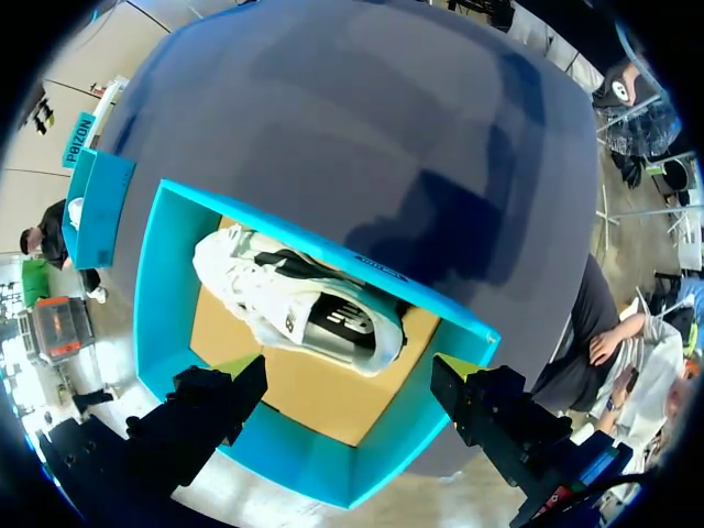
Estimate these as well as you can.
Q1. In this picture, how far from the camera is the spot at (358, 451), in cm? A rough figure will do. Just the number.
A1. 30

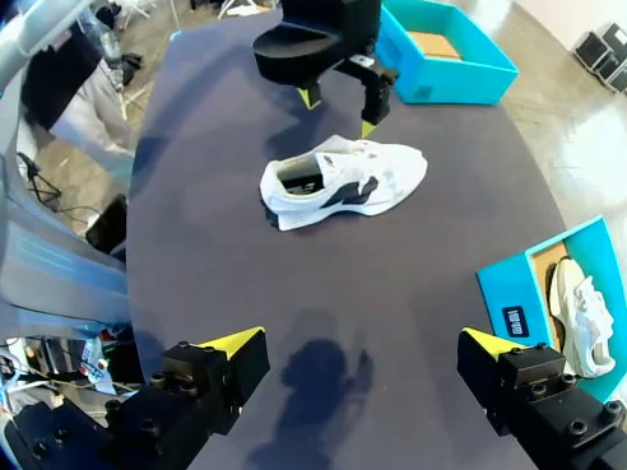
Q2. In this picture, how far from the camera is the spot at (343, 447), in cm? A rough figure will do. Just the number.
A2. 34

